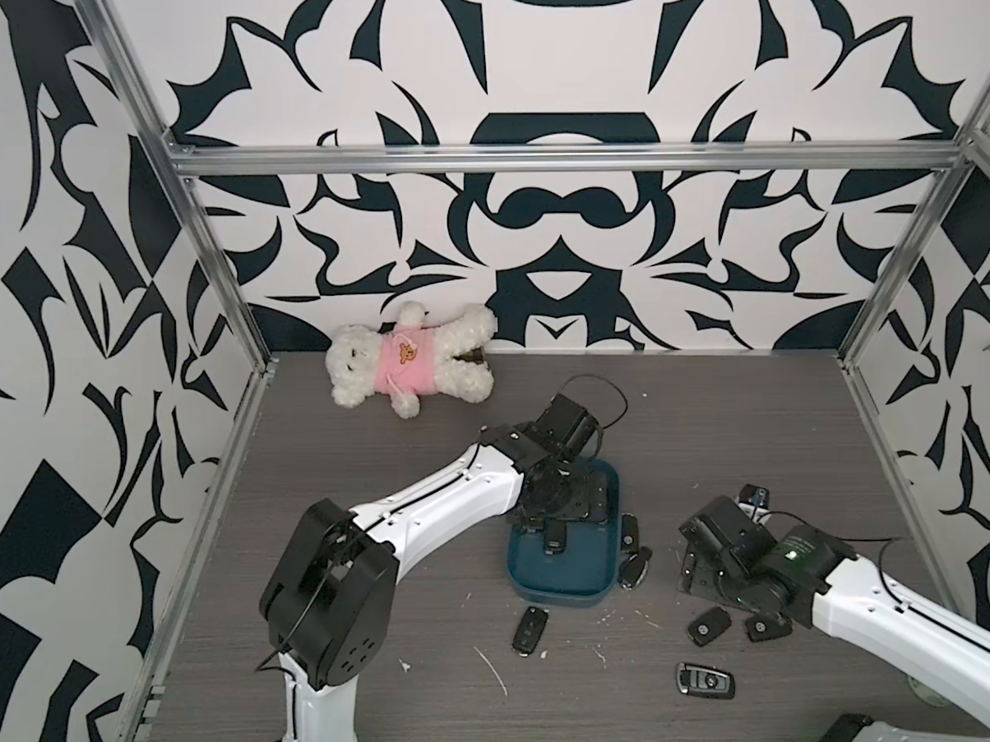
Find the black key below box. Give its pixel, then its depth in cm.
(529, 629), 86.8 cm
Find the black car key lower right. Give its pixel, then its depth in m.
(756, 628), 0.873 m
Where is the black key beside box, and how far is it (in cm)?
(636, 564), 94.6 cm
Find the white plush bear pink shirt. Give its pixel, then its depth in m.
(406, 362), 1.101 m
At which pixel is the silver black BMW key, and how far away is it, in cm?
(693, 680), 82.8 cm
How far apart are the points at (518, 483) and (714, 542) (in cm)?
21.3
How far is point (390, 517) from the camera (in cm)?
51.9
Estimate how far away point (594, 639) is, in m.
0.879
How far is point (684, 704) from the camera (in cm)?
82.5
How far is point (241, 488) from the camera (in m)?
1.030
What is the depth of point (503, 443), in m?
0.655
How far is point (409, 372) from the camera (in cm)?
109.6
